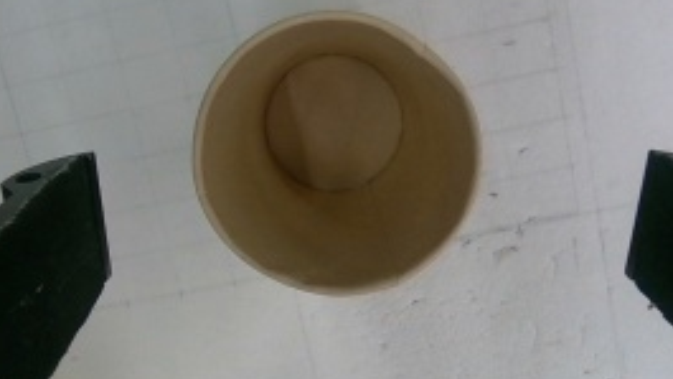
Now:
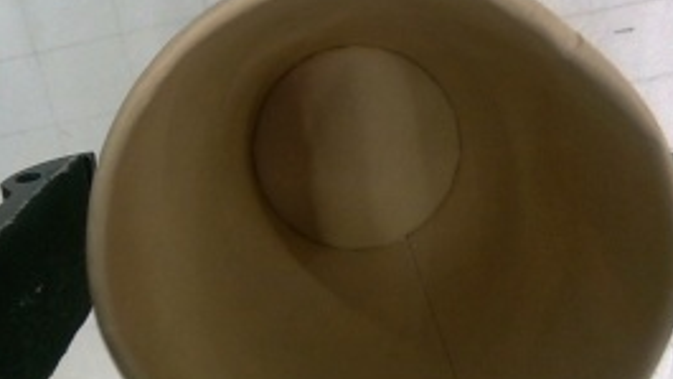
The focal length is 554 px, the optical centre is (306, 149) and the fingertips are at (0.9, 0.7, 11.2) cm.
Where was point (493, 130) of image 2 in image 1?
[416, 106]
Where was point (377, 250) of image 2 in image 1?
[349, 191]
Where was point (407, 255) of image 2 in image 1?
[368, 193]
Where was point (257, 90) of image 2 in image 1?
[267, 87]
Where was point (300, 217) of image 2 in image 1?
[299, 171]
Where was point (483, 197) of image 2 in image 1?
[413, 149]
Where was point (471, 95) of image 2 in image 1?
[404, 84]
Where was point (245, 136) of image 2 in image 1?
[260, 115]
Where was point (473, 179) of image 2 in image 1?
[409, 139]
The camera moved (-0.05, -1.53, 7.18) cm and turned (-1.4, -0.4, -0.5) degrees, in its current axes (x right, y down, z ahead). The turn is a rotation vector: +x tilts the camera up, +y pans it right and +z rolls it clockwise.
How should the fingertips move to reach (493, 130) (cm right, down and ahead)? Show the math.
Match in image 1: (416, 106)
Lens distortion: small
Corrected for the turn = (416, 106) rotated by (1.4, 0.4, 0.5) degrees = (421, 93)
Disparity in x = 421 − 493 = -72 px
Pixels from centre = 421 − 306 = 115 px
Depth = (focal length × move right − pixels from centre × move ahead) ÷ disparity = (554 × (-0.05) − 115 × 7.18) ÷ (-72) = (-27.7 − 825.7) ÷ (-72) = -853.4 ÷ (-72) = 11.9 cm
Right of the camera = (x − centre x) × depth ÷ focal length = (493 − 306) × 11.9 ÷ 554 = 4.0 cm
Down from the camera = (y − centre y) × depth ÷ focal length = (130 − 149) × 11.9 ÷ 554 = -0.4 cm
From the fingertips = (right, down, depth) − fingertips = (4.0, -0.4, 11.9) − (0.9, 0.7, 11.2) = (3.1, -1.1, 0.7) cm
Between the fingers? maybe
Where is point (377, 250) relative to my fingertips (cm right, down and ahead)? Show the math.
Match in image 1: (349, 191)
Lens distortion: small
Corrected for the turn = (349, 191) rotated by (1.4, 0.4, 0.5) degrees = (353, 178)
Disparity in y = 178 − 250 = -72 px
Pixels from centre = 178 − 149 = 29 px
Depth = (focal length × move down − pixels from centre × move ahead) ÷ disparity = (554 × (-1.53) − 29 × 7.18) ÷ (-72) = (-847.62 − 208.22) ÷ (-72) = -1055.84 ÷ (-72) = 14.7 cm
Right of the camera = (x − centre x) × depth ÷ focal length = (377 − 306) × 14.7 ÷ 554 = 1.9 cm
Down from the camera = (y − centre y) × depth ÷ focal length = (250 − 149) × 14.7 ÷ 554 = 2.7 cm
From the fingertips = (right, down, depth) − fingertips = (1.9, 2.7, 14.7) − (0.9, 0.7, 11.2) = (1.0, 2.0, 3.5) cm
Between the fingers? no
